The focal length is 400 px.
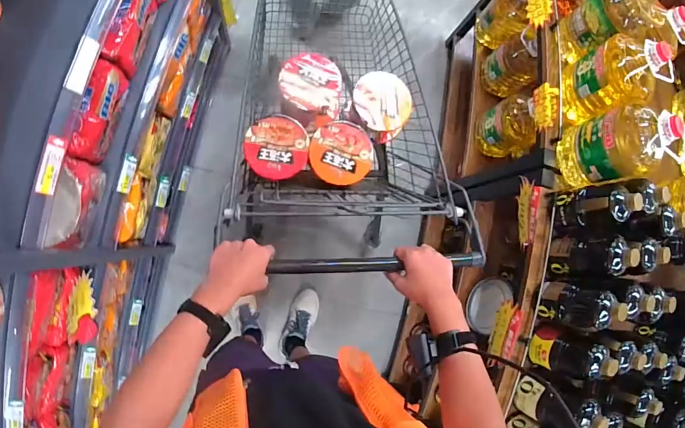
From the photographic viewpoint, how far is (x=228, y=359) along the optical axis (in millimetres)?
888

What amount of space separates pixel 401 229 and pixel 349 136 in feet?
2.69

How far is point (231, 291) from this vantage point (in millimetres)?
569

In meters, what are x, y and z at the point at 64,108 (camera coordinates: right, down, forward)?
(-0.428, -0.162, 0.496)

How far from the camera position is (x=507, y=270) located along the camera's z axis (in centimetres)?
114.3

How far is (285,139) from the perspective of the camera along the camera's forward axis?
85.4 cm

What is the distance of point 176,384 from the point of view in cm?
45.6

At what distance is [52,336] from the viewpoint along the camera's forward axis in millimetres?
631

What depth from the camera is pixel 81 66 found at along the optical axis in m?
0.50

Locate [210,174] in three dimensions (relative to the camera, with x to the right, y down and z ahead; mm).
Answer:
(-531, -159, 1558)

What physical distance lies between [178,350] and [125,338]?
0.77 meters

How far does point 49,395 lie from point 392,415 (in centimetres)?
72.1

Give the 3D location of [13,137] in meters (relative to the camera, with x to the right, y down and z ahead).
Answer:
(-0.520, -0.117, 0.471)

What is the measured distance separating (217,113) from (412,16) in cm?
101.4

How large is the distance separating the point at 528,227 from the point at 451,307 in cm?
40.1

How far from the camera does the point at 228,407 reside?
446 millimetres

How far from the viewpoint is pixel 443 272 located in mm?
658
